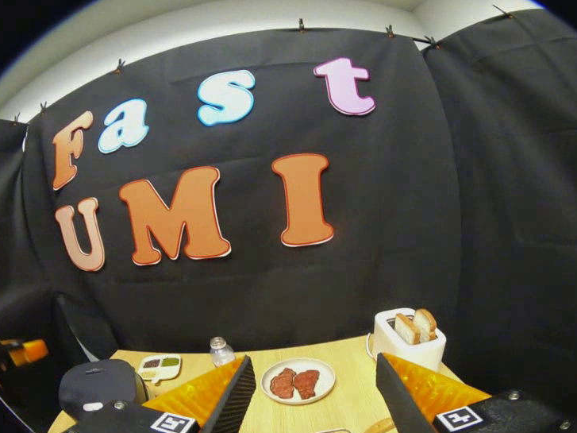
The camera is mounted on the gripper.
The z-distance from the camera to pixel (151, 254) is 74 centimetres.
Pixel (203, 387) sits 9 centimetres from the camera.
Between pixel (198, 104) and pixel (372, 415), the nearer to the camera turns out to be pixel (372, 415).
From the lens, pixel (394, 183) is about 75 centimetres away.
